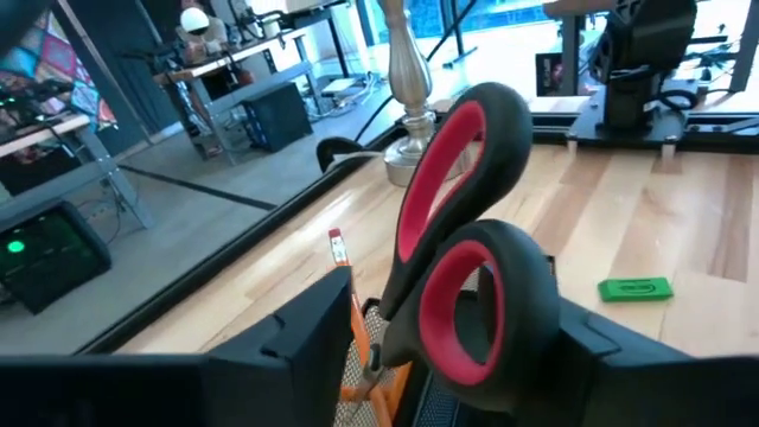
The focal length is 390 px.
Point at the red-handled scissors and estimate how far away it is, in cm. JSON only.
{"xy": [448, 243], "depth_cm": 8.5}
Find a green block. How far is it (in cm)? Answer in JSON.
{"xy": [649, 288], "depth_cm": 30.2}
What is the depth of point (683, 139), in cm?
44.5
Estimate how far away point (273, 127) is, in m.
3.272
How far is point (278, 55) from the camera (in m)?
3.718
